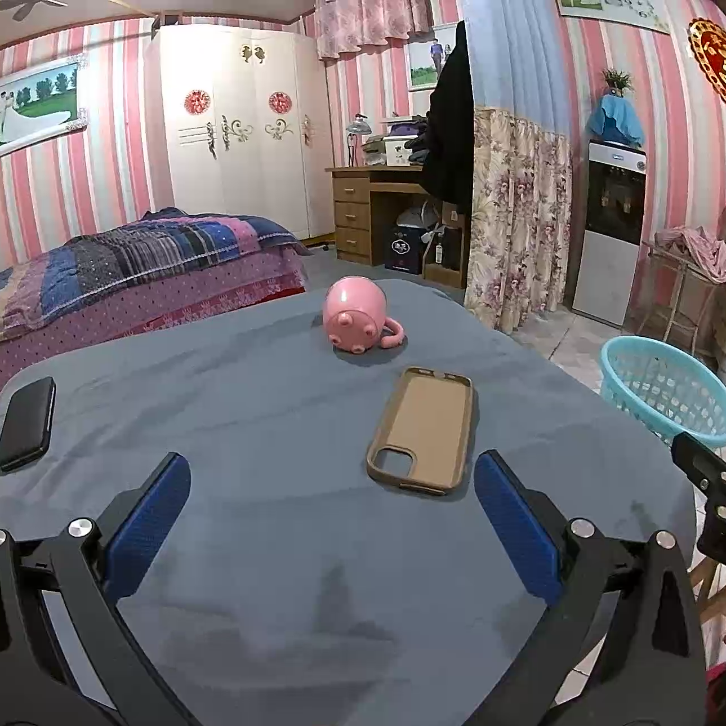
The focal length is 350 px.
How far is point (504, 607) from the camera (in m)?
0.15
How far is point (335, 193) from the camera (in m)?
2.44
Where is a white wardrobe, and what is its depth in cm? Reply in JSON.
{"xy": [240, 141], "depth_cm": 231.0}
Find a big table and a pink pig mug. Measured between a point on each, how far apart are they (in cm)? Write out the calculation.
Big table: at (274, 564), depth ≈ 19.4 cm
Pink pig mug: at (357, 321), depth ≈ 38.6 cm
Gap across the image ≈ 18.5 cm
Depth gap = 38.6 - 19.4 = 19.2 cm
Straight-line distance = √(gap across the image² + depth gap²) = √(18.5² + 19.2²) = 26.7 cm
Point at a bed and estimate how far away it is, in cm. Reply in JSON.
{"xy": [94, 282], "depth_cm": 94.0}
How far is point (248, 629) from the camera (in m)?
0.15
